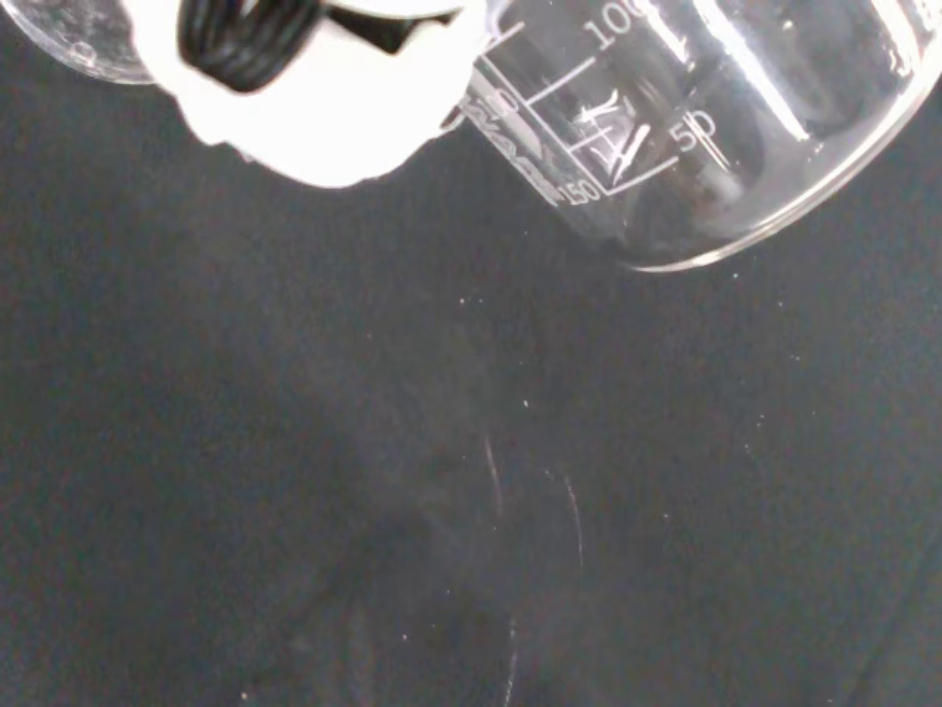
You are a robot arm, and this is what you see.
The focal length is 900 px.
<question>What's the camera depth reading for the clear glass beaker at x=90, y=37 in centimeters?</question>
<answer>21.4 cm</answer>
